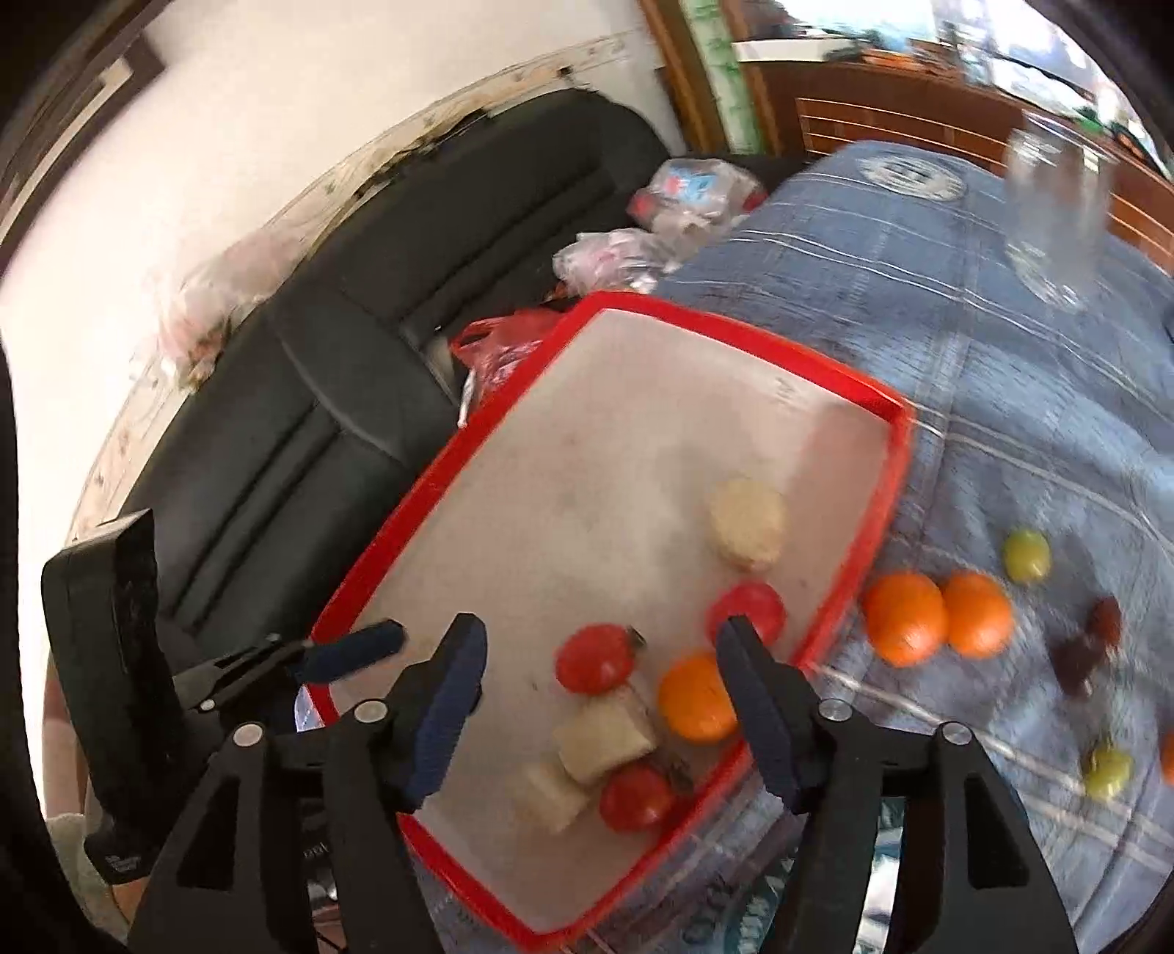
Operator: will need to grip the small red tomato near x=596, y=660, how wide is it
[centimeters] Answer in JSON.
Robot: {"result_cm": 2.9}
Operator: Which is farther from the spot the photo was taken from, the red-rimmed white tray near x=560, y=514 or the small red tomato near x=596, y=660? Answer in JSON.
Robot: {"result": "red-rimmed white tray"}
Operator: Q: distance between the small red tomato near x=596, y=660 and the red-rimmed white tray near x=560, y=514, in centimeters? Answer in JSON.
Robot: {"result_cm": 8.7}
